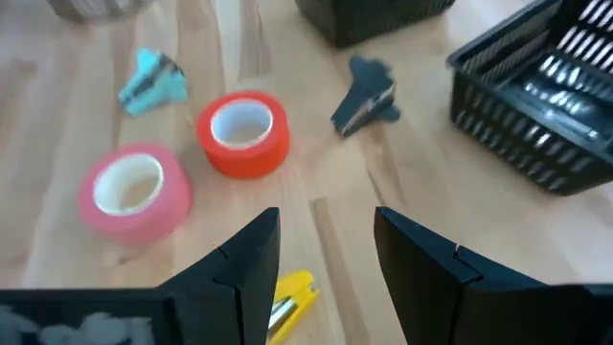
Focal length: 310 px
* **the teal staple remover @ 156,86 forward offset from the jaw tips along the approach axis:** 15.9 centimeters.
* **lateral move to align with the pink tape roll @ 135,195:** 12.6 centimeters to the left.
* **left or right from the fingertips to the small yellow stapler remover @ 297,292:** Left.
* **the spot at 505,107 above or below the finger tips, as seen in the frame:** Above.
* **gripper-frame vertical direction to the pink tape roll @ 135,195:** Down.
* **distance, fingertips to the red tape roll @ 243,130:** 14.8 centimeters.
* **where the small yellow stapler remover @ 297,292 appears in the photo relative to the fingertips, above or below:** Below.
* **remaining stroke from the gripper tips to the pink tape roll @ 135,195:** 9.7 centimeters.
